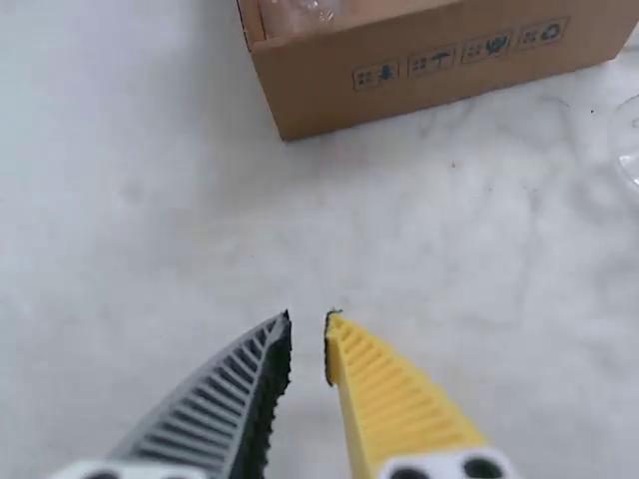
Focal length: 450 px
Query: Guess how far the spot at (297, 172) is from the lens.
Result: Maybe 19.8 cm.
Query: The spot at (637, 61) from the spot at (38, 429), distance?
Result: It comes to 29.0 cm.
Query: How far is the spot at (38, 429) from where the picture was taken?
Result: Roughly 16.4 cm from the viewpoint.
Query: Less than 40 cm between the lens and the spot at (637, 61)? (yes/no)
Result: Yes.
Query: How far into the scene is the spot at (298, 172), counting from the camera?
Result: 19.8 cm, roughly.
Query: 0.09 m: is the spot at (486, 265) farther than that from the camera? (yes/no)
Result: Yes.
